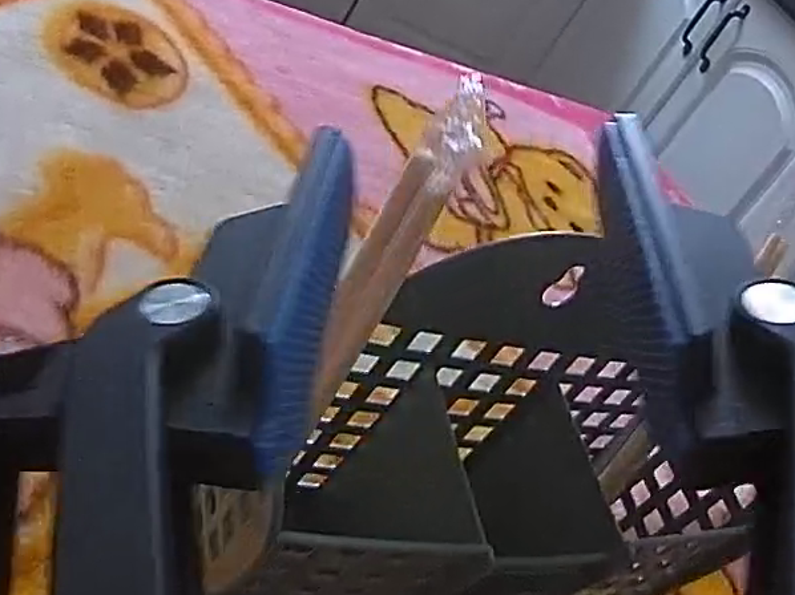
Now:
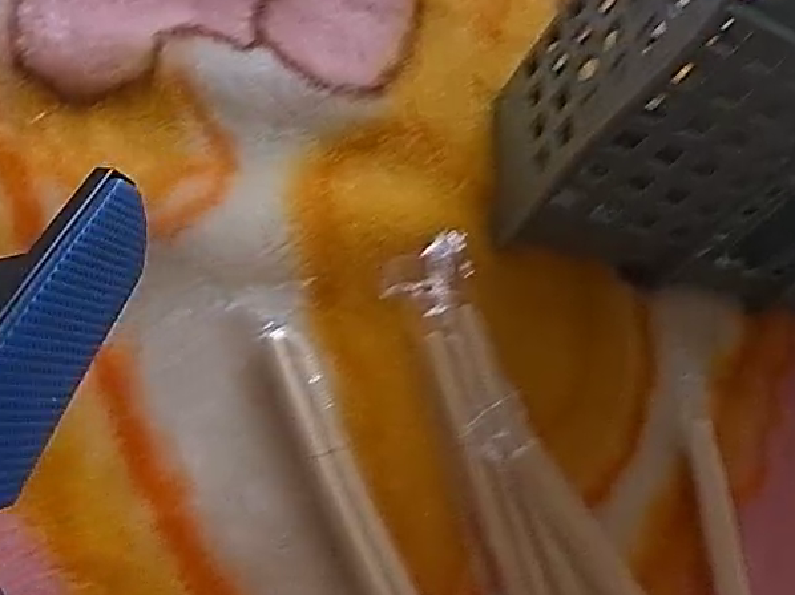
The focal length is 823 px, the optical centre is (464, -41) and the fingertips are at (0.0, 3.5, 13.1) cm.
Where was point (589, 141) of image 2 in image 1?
out of view
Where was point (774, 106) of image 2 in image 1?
[379, 573]
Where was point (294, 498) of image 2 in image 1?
out of view
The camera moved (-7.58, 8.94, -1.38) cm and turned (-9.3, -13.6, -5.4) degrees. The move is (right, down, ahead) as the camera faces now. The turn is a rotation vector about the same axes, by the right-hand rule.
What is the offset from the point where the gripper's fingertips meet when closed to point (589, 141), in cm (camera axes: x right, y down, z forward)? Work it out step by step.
Match in image 1: out of view, so can't triangulate
Estimated depth ≈ 21.4 cm
Right of the camera ≈ 3.3 cm
Down from the camera ≈ 4.9 cm
Offset = (right, down, depth) − fingertips = (3.3, 4.9, 21.4) − (0.0, 3.5, 13.1) = (3.3, 1.4, 8.3) cm
Is that point where the fingertips would close? no
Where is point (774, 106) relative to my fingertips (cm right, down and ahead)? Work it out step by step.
Match in image 1: (379, 573)
Lens distortion: too large to triangulate
Estimated depth ≈ 20.7 cm
Right of the camera ≈ 8.3 cm
Down from the camera ≈ 4.0 cm
Offset = (right, down, depth) − fingertips = (8.3, 4.0, 20.7) − (0.0, 3.5, 13.1) = (8.3, 0.5, 7.6) cm
Is that point where the fingertips would close? no
